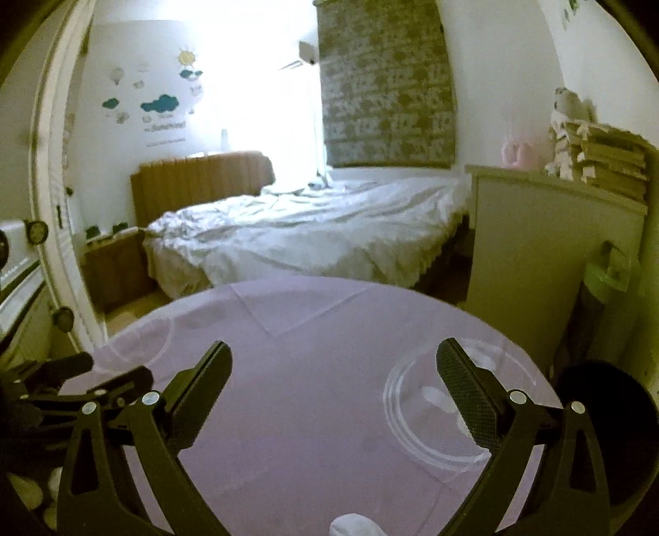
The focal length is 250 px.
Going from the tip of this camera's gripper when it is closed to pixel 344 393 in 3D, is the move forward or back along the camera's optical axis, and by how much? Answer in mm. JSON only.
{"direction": "forward", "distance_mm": 82}

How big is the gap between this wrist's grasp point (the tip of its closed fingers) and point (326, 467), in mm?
102

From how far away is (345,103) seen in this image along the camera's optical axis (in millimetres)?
1913

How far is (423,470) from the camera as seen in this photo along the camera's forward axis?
132 millimetres

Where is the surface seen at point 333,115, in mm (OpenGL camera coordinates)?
(14, 1484, -2043)

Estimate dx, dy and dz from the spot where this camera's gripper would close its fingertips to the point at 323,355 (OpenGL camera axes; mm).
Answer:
(-10, -48, -131)

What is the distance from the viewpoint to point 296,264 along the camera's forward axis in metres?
0.637

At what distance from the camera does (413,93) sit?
1.523 metres

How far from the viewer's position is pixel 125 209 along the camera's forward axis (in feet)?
5.440

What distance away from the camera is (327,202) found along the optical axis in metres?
2.005

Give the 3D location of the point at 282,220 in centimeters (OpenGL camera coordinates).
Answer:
(-30.8, 34.3, -156.8)

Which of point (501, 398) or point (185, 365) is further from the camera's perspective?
point (185, 365)

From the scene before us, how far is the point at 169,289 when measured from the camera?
129.0 cm

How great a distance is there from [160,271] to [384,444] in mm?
1699

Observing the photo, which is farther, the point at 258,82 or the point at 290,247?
the point at 258,82

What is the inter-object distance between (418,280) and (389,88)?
65.19 inches

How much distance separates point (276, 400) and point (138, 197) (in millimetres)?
2341

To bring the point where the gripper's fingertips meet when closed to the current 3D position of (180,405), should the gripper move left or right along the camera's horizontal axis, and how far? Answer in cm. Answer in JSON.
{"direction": "left", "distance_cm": 4.8}

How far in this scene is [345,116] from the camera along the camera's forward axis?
197.2cm

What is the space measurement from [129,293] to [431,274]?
207.5cm

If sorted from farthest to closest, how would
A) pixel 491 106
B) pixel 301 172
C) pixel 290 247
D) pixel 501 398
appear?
1. pixel 301 172
2. pixel 491 106
3. pixel 290 247
4. pixel 501 398

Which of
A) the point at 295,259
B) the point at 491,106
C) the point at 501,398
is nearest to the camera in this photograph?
the point at 501,398

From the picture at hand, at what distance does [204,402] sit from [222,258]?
2.491 ft

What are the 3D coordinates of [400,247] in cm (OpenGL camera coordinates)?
(24.5, 9.8, -88.4)

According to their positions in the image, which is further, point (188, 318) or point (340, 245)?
point (340, 245)

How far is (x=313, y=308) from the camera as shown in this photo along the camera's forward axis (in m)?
0.343

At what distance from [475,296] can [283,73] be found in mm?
2849
